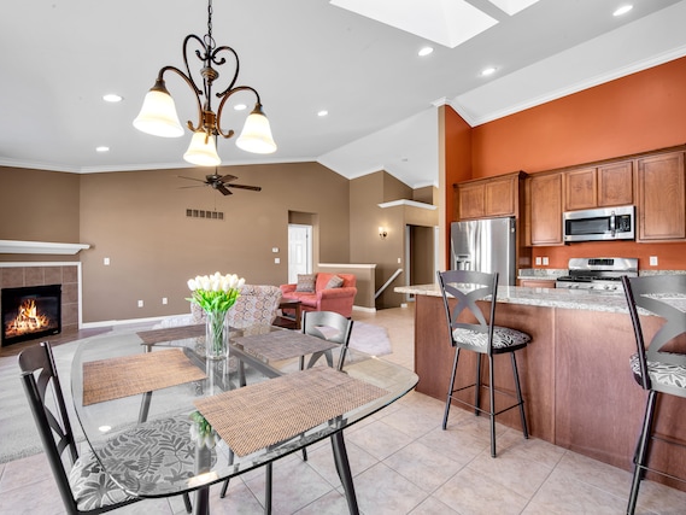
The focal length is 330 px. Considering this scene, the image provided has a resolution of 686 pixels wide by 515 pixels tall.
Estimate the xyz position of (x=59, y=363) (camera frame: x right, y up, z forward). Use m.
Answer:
(-3.03, -1.13, 3.46)

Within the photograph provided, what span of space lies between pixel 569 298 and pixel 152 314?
6.26 meters

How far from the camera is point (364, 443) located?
6.74ft

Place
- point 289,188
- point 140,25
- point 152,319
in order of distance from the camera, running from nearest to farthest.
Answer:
point 140,25
point 152,319
point 289,188

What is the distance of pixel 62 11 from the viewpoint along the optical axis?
6.95 ft

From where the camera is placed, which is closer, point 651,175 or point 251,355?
point 251,355

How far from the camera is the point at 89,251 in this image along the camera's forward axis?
212 inches

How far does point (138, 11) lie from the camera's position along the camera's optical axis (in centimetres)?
225

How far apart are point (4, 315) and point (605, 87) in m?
8.21

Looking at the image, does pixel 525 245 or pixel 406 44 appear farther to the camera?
pixel 525 245

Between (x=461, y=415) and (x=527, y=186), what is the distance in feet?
11.1

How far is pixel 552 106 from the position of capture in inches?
173

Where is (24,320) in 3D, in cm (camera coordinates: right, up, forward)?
(-451, -89, 457)

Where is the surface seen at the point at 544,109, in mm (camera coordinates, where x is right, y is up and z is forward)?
(2727, 2012, 4458)

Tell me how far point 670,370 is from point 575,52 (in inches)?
152

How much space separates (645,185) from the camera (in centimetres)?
354

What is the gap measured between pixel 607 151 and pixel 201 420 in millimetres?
5020

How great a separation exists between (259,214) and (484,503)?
20.9 feet

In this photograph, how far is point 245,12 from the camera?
96.6 inches

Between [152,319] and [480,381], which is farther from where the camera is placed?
[152,319]

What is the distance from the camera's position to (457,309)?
2086 mm

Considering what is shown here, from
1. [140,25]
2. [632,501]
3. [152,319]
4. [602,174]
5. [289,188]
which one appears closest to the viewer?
[632,501]

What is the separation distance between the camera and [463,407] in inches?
97.6
